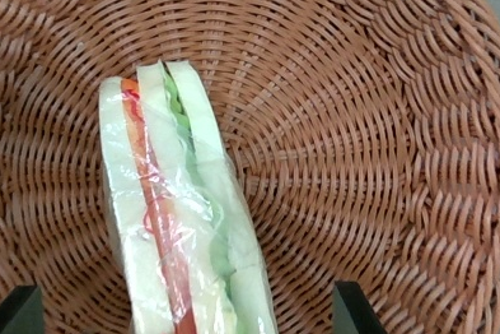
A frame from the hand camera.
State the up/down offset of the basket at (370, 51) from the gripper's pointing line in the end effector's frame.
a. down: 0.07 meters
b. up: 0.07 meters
b.

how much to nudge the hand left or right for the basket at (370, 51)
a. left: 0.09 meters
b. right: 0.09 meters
b.

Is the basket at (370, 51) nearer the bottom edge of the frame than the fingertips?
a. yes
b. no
b.

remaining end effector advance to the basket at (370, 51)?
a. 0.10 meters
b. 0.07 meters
a.

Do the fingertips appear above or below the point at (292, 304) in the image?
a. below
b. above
b.

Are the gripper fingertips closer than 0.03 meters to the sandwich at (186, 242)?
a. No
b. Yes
b.

